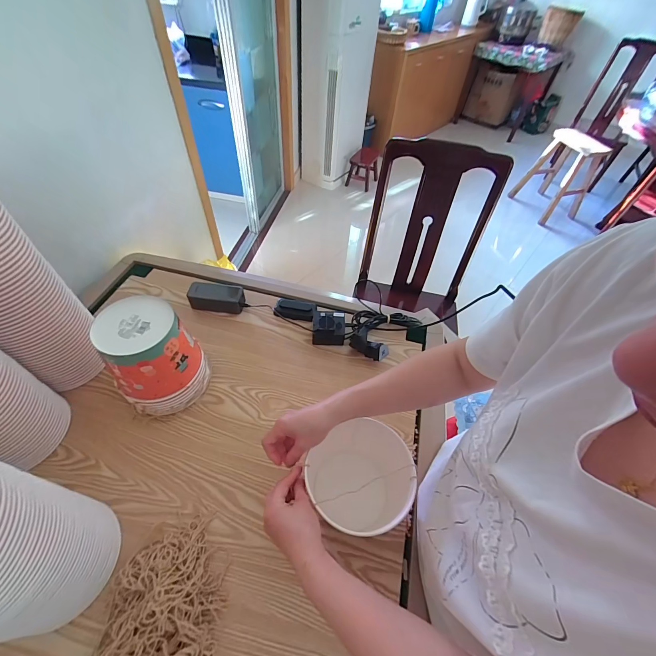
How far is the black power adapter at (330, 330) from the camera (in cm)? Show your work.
Endpoints: (328, 311), (328, 345)
Actual size ≈ 8.4 cm
Apparent size = 345 - 311 = 34 px
Focal length ≈ 320 px
Depth = focal length · actual size / apparent size = 320 · 8.4 / 34 = 79.1 cm
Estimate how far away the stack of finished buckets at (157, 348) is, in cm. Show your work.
Endpoints: (115, 302), (183, 410)
Actual size ≈ 24.4 cm
Apparent size = √((183 - 115)² + (410 - 302)²) = 128 px
Depth = focal length · actual size / apparent size = 320 · 24.4 / 128 = 61.0 cm
